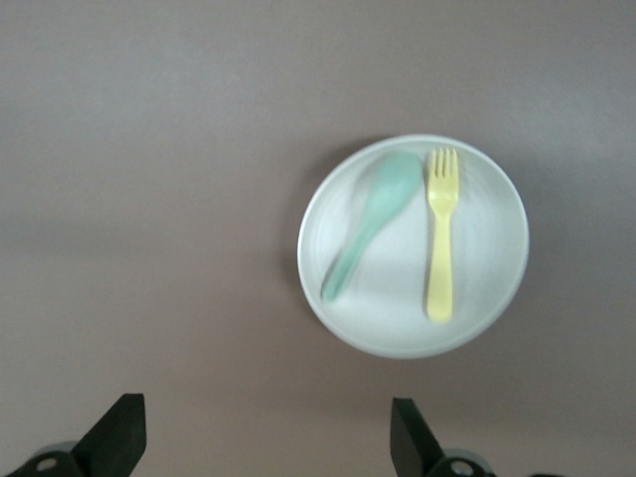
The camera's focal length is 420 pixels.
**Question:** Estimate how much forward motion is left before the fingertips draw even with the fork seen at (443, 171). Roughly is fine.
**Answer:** 21cm

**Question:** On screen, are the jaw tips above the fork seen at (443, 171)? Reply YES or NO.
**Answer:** NO

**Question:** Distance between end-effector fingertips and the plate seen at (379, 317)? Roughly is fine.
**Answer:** 26cm

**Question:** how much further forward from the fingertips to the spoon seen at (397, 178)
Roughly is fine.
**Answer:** 20cm

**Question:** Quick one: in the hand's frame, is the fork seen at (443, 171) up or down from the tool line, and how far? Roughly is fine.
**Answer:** 12cm up

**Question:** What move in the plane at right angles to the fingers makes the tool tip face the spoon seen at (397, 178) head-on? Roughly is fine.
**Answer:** 10cm to the right, 12cm up

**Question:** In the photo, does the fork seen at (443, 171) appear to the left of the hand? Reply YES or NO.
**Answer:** NO

